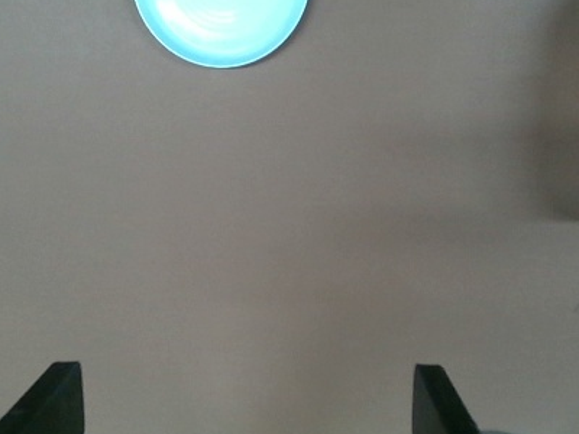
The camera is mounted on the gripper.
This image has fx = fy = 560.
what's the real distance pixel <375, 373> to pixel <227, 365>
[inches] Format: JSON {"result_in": 7.0}
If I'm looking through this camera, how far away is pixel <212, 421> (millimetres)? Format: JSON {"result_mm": 712}
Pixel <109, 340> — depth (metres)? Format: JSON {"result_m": 0.685}
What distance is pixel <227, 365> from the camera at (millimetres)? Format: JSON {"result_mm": 690}
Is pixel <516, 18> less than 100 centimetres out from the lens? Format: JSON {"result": true}
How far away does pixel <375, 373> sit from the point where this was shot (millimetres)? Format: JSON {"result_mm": 690}
